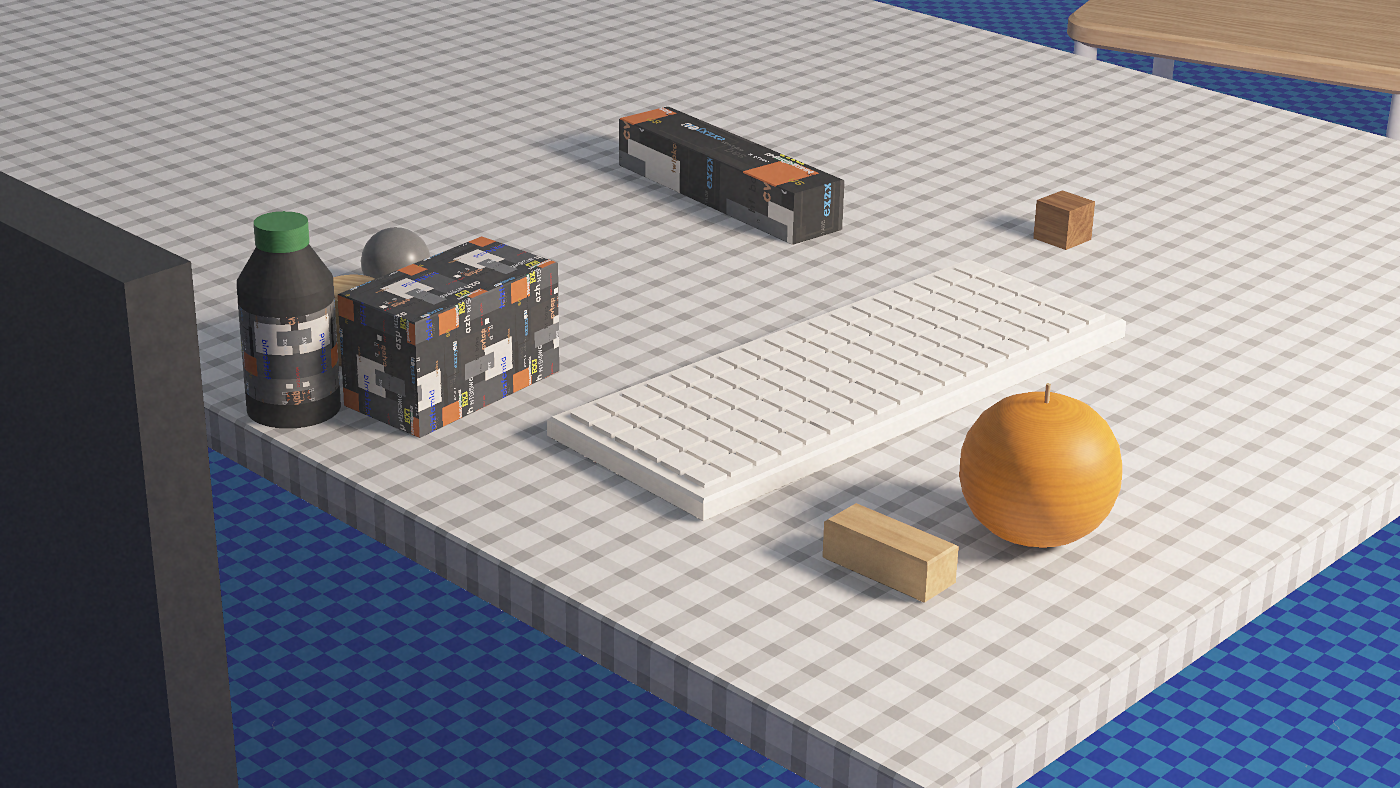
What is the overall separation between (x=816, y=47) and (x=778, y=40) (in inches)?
1.47

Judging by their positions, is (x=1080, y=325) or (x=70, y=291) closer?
(x=70, y=291)

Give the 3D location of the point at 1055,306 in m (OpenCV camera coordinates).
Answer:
(0.222, -0.055, 1.403)

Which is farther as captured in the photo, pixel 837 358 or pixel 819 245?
pixel 819 245

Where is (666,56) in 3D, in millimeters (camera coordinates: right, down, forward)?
(-29, -287, 1908)

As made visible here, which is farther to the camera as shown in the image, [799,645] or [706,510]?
[706,510]

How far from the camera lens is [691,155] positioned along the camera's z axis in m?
1.593

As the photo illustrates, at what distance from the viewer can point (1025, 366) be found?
4.386 feet

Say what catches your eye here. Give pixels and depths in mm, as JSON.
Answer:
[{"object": "box", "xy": [449, 335], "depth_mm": 1258}]

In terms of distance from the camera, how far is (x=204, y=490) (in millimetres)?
602

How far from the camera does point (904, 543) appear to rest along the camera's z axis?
1119 millimetres

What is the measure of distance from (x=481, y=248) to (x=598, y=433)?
0.157 metres

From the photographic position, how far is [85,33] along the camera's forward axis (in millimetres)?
1939

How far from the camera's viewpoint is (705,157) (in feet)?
5.185

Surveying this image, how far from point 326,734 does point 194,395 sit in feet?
5.224

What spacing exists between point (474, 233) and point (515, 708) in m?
0.759

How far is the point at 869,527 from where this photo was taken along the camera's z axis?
1.133 meters

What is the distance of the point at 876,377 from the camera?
4.286 feet
